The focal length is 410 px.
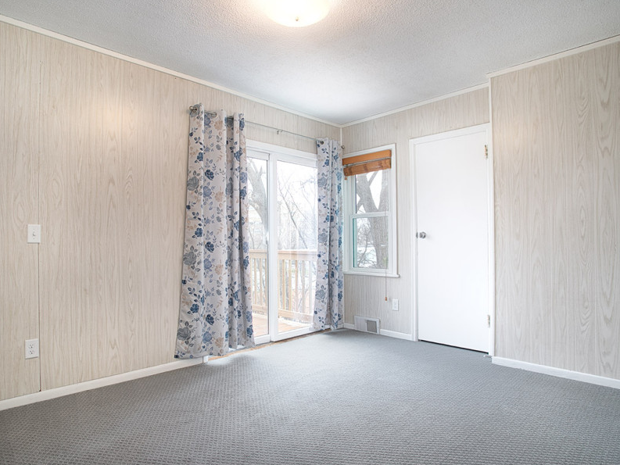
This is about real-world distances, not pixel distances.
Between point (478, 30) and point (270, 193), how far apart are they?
7.18ft

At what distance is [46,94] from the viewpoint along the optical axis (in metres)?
2.51

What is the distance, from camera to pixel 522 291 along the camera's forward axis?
329 cm

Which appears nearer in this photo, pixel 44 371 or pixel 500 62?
pixel 44 371

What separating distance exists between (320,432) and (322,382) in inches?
30.5

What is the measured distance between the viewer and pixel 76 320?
2601 millimetres

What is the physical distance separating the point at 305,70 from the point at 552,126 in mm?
1910

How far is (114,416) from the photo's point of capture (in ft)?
7.43

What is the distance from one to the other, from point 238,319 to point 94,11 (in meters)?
2.49

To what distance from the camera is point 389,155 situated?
4366 millimetres

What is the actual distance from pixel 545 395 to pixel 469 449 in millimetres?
1065

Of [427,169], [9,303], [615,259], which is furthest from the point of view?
[427,169]

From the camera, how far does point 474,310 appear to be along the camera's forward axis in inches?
150

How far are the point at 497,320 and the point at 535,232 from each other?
2.53 ft

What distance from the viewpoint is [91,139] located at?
271 cm

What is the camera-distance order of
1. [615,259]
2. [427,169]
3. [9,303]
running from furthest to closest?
1. [427,169]
2. [615,259]
3. [9,303]

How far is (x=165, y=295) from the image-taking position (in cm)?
310

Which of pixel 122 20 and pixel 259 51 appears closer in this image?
pixel 122 20

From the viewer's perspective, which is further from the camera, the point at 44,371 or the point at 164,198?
the point at 164,198

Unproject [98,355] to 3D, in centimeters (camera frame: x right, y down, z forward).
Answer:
(-147, 86, 271)

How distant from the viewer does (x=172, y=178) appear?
3.17m

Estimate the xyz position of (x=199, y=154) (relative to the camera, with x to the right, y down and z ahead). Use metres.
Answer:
(-0.90, -0.64, 3.25)

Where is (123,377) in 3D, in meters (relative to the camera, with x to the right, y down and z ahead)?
(-1.35, 1.05, 2.83)
